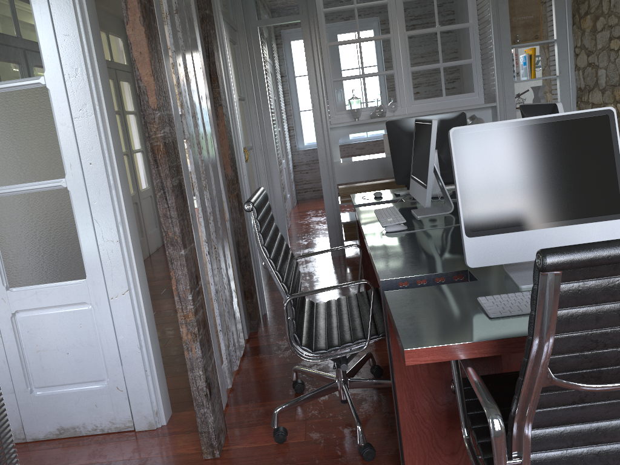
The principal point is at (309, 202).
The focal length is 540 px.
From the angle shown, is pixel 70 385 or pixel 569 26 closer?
pixel 70 385

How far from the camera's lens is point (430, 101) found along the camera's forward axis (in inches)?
200

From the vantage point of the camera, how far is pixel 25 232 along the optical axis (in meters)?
2.34

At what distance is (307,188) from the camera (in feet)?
28.5

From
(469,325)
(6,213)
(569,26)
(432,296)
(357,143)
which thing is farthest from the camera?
(357,143)

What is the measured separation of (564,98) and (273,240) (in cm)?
361

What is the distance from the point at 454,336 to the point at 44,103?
1.89 m

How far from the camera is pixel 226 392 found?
258 centimetres

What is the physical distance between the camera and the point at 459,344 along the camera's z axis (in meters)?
1.27

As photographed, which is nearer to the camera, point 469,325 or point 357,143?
point 469,325

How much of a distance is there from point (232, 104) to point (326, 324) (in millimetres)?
1784

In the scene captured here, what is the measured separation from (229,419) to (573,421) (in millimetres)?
1699

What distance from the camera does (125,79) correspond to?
6.00m

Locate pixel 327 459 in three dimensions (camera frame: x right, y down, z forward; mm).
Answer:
(69, 992, 2073)

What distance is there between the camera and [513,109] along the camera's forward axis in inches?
187

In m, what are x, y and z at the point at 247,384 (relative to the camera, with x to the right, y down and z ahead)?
(-0.32, 0.93, 2.76)

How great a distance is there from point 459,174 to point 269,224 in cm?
94

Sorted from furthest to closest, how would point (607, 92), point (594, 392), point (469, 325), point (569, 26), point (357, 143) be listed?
point (357, 143) > point (569, 26) > point (607, 92) > point (469, 325) > point (594, 392)

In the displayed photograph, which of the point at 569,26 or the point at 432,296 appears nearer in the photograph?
the point at 432,296

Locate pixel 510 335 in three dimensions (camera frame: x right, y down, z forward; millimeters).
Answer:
(477, 315, 1274)

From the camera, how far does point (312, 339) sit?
6.98 feet

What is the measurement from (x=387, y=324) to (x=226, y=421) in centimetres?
105

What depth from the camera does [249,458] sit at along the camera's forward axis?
214cm
